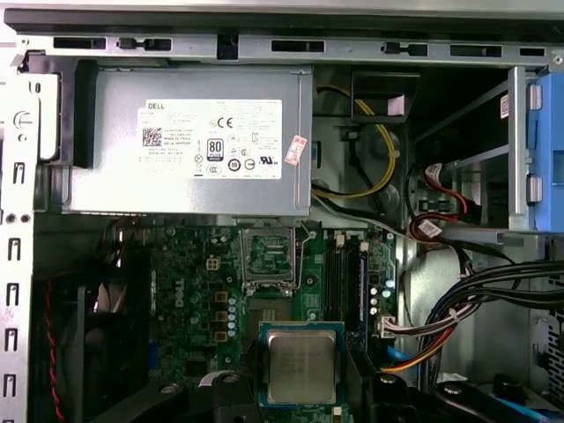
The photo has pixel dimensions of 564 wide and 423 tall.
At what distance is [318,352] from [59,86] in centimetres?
18.1

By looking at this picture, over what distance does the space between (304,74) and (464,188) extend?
0.227 m

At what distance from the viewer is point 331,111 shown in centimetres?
32.0

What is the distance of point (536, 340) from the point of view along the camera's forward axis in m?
0.341

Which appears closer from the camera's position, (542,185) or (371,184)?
(542,185)

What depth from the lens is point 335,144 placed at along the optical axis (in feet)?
1.109

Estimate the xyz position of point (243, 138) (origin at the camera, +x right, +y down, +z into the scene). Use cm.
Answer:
(-2.0, -4.2, 18.6)

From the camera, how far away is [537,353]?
0.340 meters

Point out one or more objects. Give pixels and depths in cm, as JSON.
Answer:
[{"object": "cpu", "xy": [300, 365], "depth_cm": 15.0}, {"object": "white label", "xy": [189, 142], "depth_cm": 18.6}, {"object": "square metal-framed socket", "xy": [267, 256], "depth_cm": 32.4}]

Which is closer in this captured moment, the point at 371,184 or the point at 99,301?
the point at 99,301

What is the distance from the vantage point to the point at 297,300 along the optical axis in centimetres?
32.4

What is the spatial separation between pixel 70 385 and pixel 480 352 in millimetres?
352

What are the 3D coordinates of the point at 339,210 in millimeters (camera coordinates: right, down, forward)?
(54, -7, 321)

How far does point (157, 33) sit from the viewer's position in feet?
0.579

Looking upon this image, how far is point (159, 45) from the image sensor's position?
0.177 metres

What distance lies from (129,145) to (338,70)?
0.120 m

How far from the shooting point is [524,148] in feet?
0.585

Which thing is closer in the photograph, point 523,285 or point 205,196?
point 205,196
